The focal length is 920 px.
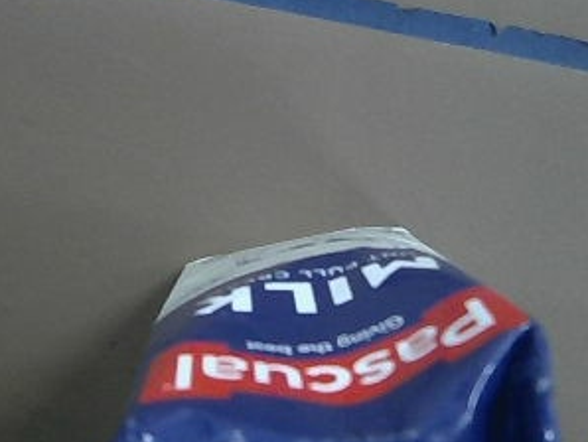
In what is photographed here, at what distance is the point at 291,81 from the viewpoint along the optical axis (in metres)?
0.300

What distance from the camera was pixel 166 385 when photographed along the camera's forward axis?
5.40 inches

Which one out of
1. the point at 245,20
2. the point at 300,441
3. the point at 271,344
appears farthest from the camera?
the point at 245,20

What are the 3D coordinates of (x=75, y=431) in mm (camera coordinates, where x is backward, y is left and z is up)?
(-307, 72, -69)

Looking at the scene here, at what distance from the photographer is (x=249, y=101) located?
300 mm

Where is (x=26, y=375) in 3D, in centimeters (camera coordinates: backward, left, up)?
(-30.5, 8.9, -5.1)

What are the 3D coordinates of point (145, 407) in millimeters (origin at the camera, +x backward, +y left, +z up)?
(-132, 21, -26)

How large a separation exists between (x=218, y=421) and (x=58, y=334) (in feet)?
0.618

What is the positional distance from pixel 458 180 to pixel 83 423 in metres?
0.147

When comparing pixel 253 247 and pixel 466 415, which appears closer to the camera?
pixel 466 415

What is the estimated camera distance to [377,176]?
0.996ft

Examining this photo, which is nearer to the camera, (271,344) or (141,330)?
(271,344)

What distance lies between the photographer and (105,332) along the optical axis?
30.5cm

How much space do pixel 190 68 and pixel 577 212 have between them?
13.5 cm

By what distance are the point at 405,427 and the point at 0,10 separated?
0.731ft

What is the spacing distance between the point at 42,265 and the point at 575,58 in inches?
7.40

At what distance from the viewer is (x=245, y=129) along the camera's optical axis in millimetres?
301

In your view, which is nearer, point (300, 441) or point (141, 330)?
point (300, 441)

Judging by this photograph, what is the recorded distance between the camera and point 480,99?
0.302 m

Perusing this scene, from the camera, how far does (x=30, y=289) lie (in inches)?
11.92

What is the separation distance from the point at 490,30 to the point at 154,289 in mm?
139

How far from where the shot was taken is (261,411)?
0.133 metres

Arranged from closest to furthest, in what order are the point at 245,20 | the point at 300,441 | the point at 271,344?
the point at 300,441 < the point at 271,344 < the point at 245,20
